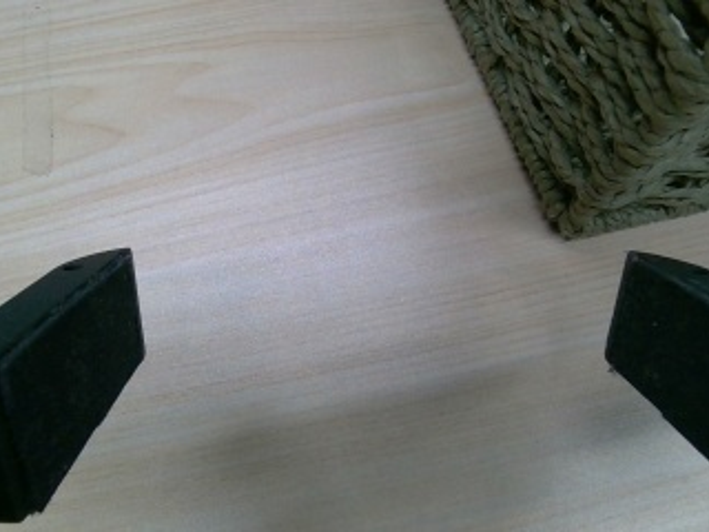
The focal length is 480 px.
Pixel <375, 229> sits 0.14 m from the camera.
Between pixel <72, 198> and pixel <138, 455>, the one more in the foreground is pixel <138, 455>.
Measured from the camera, the farther of pixel <114, 353> and pixel <74, 125> is pixel <74, 125>.
The z-distance from the camera to pixel <32, 169> is 0.15 m.
In this image, the depth of pixel <255, 160> is roughly 0.15 m.
The segment joining pixel <138, 455> and pixel <114, 353> has a length of 0.05 m.
